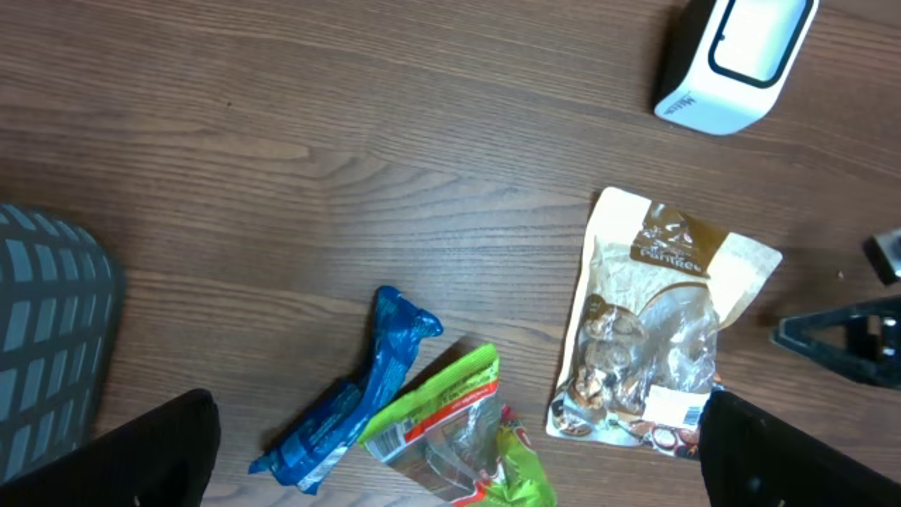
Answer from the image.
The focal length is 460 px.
> If the end effector wanted to touch the blue packet, how should it shift along each of its own axes?
112 mm to the left, 213 mm down and 169 mm forward
> Is the separation between the snack bag @ (673, 275) and the tool tip below 900 mm?
yes
